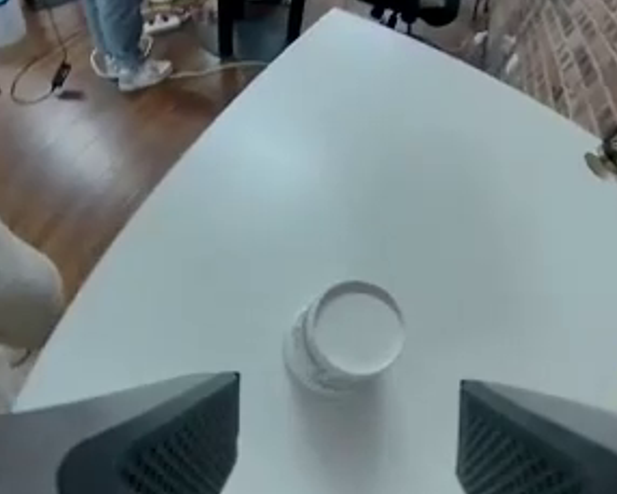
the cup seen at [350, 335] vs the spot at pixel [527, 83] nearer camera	cup seen at [350, 335]
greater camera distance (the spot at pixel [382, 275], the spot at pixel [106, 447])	spot at pixel [382, 275]
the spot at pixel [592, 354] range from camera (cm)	27.2
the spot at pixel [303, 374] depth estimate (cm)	22.8
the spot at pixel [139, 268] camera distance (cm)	26.7
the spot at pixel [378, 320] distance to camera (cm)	17.9
